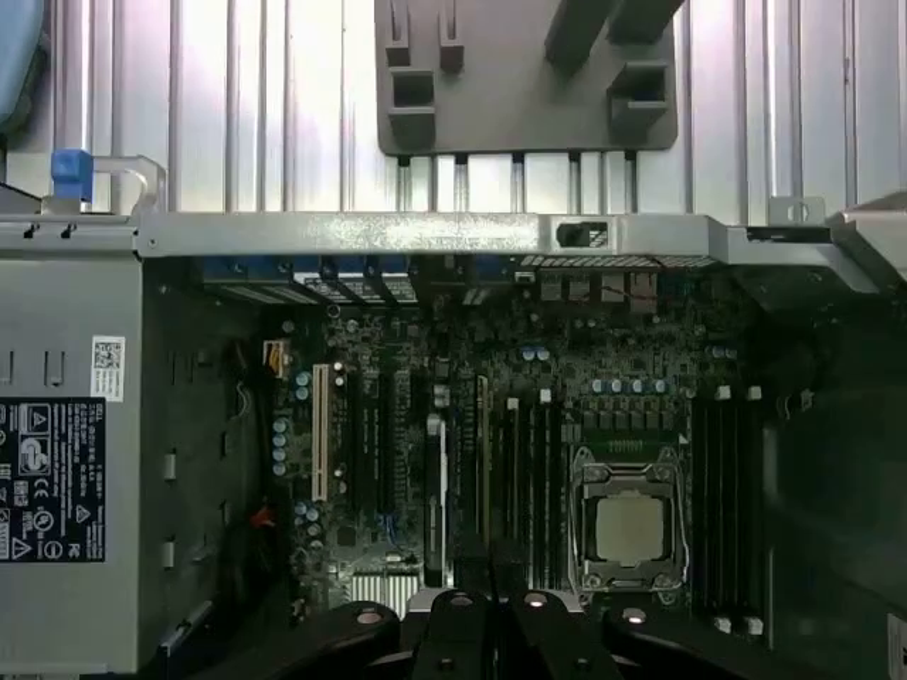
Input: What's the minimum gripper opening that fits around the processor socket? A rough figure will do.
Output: Maybe 73 millimetres.
